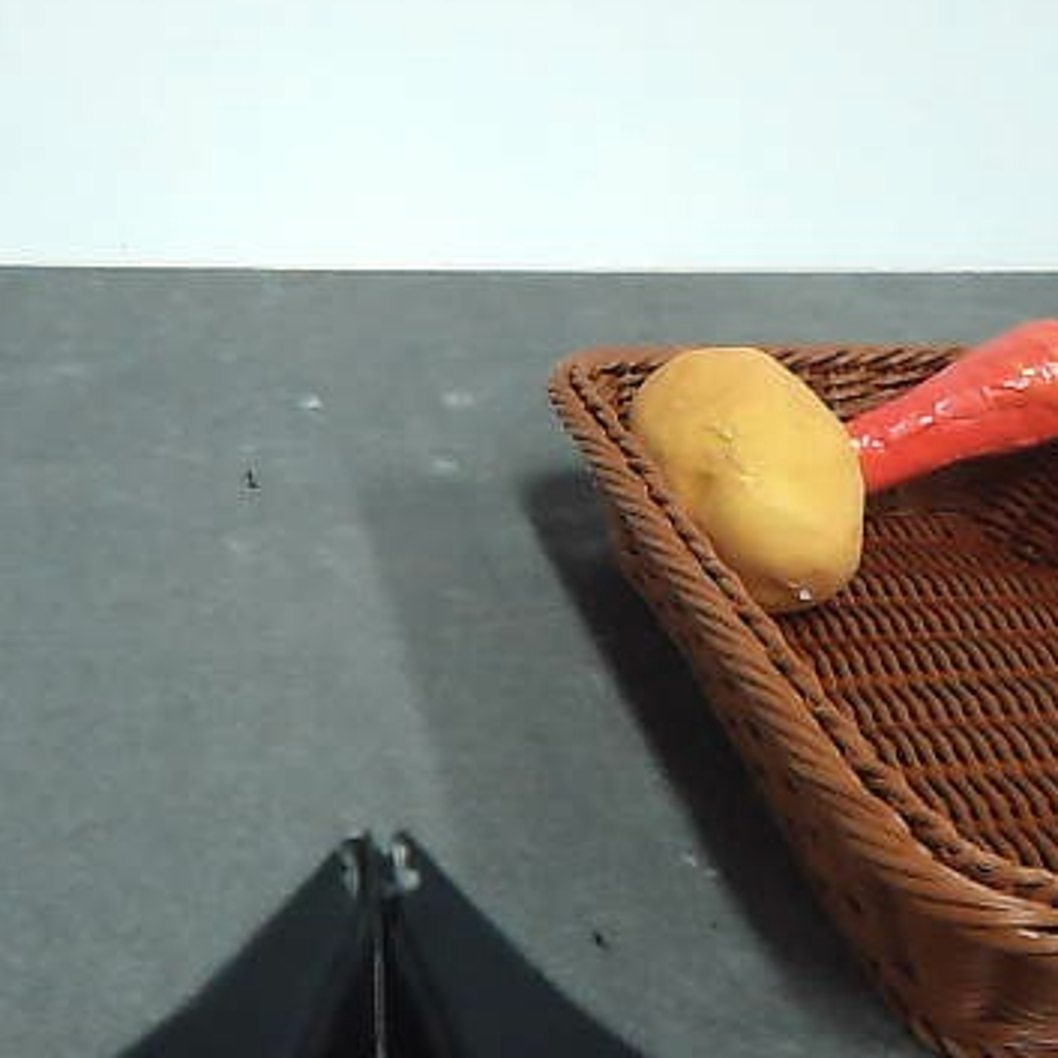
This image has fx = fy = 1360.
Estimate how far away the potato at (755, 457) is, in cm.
41.6
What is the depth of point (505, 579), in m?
0.451
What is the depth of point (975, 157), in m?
0.770
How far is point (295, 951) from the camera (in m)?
0.104
